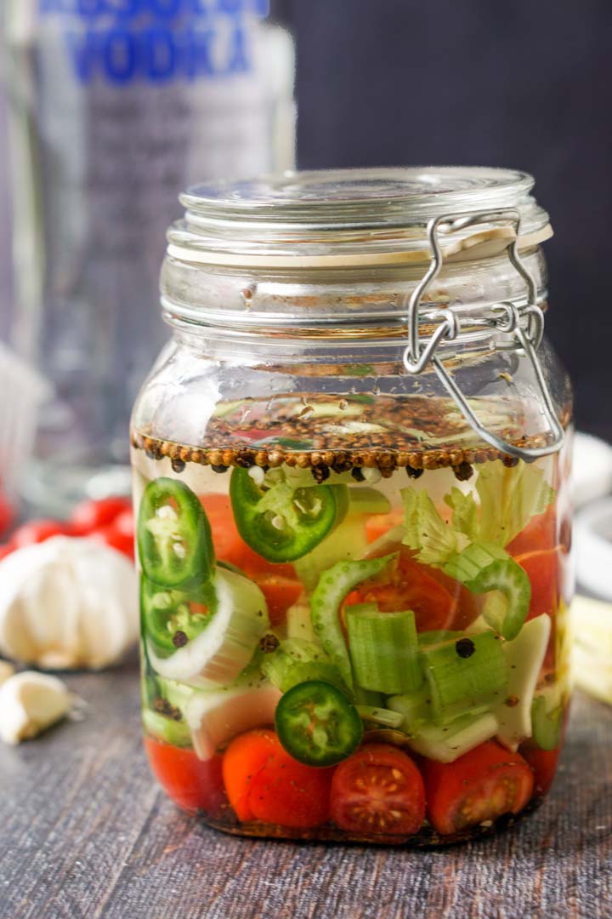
physically larger of the hinged glass lid, the metal wire bail clasp	hinged glass lid
the glass jar at (356, 508) longest visible dimension (inches)	7
width of the green jalapeño pepper ring at (285, 516) (inches)	1
the glass jar at (356, 508)_width (inches)	4
